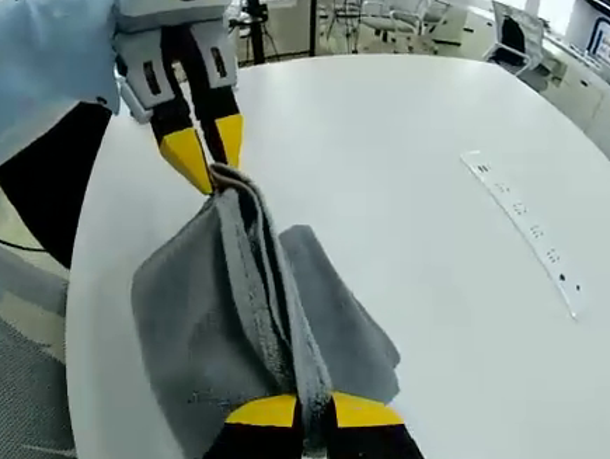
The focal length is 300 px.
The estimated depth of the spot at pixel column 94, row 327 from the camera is 24.5cm.
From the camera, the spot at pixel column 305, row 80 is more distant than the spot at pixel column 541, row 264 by 27.5cm.
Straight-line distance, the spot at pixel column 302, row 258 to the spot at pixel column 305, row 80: 43.6cm.
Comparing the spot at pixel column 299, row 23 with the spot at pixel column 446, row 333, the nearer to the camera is the spot at pixel column 446, row 333.
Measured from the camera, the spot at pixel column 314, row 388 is 10.4cm away.
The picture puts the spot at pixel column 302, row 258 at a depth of 27.9cm.
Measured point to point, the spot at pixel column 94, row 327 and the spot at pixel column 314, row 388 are 27.2cm apart.
